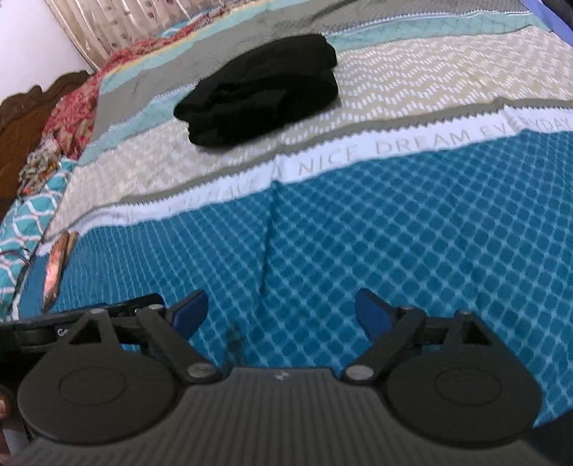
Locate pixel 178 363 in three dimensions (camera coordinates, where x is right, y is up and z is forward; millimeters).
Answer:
(-26, -34, 58)

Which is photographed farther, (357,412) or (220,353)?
(220,353)

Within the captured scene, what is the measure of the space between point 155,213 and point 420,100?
14.39 inches

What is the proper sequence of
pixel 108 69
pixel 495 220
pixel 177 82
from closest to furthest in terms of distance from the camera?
pixel 495 220 → pixel 177 82 → pixel 108 69

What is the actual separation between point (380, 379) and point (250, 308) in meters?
0.145

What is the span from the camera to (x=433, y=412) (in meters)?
0.038

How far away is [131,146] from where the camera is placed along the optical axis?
565 millimetres

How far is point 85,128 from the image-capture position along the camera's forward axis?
2.403 feet

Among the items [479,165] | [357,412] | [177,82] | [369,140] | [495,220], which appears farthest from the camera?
[177,82]

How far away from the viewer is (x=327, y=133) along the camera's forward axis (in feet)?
0.892

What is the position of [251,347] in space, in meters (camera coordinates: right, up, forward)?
(-0.022, -0.082, 0.172)

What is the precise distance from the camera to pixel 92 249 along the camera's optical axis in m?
0.348

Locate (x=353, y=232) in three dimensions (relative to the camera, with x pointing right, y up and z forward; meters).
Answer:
(0.052, -0.002, 0.192)

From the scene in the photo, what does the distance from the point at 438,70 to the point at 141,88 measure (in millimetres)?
794

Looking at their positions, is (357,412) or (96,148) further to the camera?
(96,148)

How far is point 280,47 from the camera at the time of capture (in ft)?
0.993

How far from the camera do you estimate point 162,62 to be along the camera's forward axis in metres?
0.687

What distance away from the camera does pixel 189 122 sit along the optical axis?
0.335 metres

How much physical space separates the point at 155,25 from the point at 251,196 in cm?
142.0

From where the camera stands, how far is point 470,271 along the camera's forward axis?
13.8cm

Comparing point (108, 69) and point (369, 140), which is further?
point (108, 69)

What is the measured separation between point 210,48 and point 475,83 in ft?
2.113

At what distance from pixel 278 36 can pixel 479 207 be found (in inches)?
22.42
